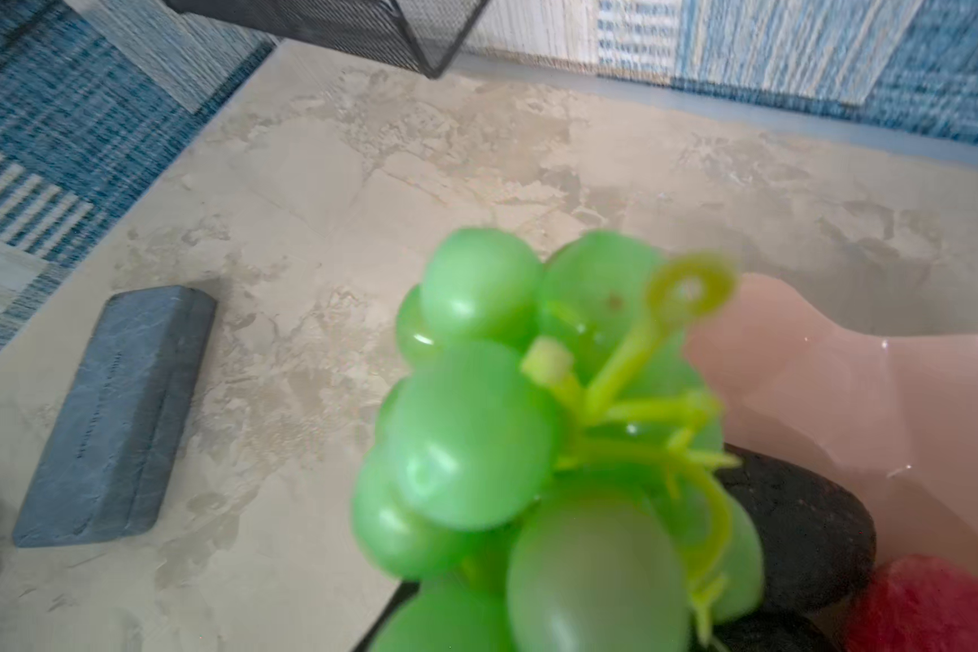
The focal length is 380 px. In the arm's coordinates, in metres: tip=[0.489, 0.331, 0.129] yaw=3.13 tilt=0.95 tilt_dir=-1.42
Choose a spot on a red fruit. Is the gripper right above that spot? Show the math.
Red fruit: at (924, 608)
Where the gripper would land: (582, 518)
Gap right in the image ~ 0.109 m
Gap up in the image ~ -0.023 m
Image right, in the arm's axes = (cos(yaw), sin(yaw)) = (cos(3.13), sin(3.13)) = (-1.000, 0.012)
Image up, in the arm's axes = (-sin(yaw), cos(yaw)) = (-0.012, -1.000)
Move = gap right * image right + gap up * image up = 0.109 * (-1.000, 0.012) + (-0.023) * (-0.012, -1.000) = (-0.109, 0.024) m
Target = tip + move = (0.489, 0.331) + (-0.109, 0.024) = (0.380, 0.355) m
Length of the move = sqrt((-0.109)**2 + 0.024**2) = 0.112 m
Lined up (within 0.02 m)? 0.112 >= 0.02, so no
